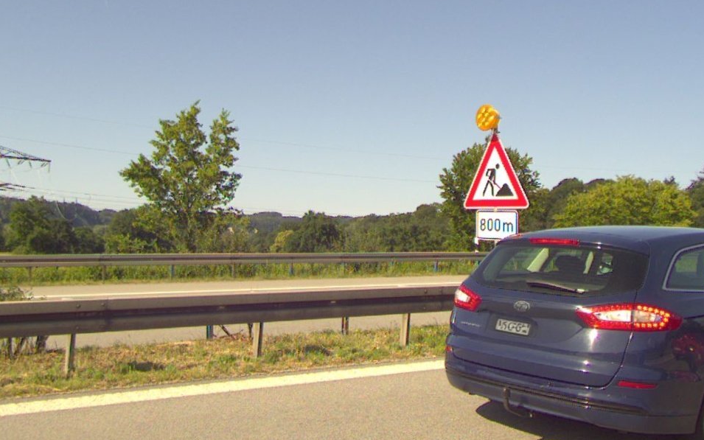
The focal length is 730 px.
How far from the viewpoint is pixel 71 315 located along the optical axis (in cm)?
620

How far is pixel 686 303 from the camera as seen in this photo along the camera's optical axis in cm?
493

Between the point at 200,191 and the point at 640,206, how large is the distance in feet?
104

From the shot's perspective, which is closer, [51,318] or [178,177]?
[51,318]

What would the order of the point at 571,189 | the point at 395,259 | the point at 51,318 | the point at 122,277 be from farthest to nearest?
the point at 571,189 > the point at 395,259 > the point at 122,277 > the point at 51,318

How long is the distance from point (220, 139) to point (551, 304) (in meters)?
24.4

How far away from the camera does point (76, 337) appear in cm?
980

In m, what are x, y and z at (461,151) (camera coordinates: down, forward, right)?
(-3.75, 42.05, 6.08)

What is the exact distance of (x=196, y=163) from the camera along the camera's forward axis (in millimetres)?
26136

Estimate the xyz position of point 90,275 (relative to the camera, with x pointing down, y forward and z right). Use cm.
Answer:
(144, 1908, -710)

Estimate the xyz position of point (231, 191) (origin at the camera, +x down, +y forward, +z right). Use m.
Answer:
(-1.09, 27.91, -4.73)

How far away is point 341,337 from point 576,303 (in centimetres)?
416

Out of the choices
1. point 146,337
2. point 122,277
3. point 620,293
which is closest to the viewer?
point 620,293

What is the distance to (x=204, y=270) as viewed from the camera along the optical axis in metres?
21.2

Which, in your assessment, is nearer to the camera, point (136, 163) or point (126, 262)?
point (126, 262)

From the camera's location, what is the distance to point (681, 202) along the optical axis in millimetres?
46070

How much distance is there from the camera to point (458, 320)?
5452 millimetres

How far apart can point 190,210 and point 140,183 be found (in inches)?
110

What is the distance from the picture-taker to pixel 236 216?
1036 inches

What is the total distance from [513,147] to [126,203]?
23152 millimetres

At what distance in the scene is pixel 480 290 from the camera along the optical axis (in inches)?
207

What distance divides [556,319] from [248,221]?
79.9ft

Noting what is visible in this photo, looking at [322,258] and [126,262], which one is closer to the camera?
[126,262]
